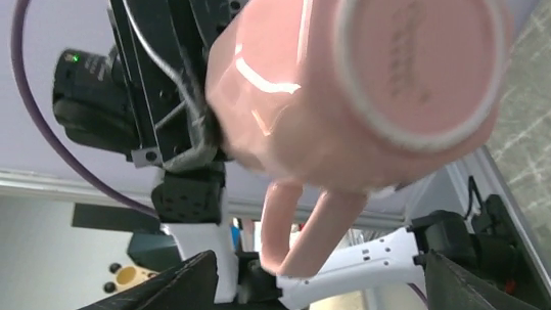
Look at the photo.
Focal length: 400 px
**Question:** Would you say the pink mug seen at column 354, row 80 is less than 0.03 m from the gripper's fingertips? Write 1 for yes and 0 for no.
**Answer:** 0

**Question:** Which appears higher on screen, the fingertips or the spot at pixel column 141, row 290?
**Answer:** the fingertips

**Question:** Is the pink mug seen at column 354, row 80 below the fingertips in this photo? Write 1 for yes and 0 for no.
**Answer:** 0

